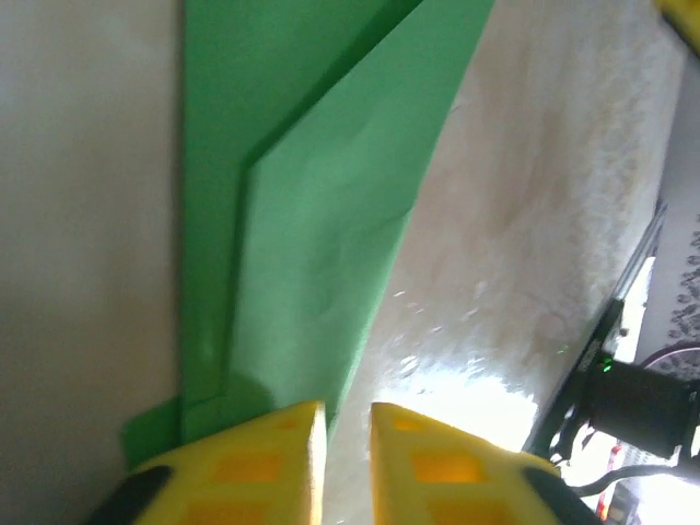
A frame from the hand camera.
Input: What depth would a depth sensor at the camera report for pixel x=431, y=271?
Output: Approx. 13.0 cm
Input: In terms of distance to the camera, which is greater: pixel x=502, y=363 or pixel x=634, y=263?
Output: Pixel x=634, y=263
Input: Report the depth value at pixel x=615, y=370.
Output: Approx. 33.3 cm
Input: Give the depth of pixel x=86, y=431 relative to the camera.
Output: Approx. 6.4 cm
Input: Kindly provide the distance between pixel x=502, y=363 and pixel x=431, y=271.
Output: Approx. 9.6 cm
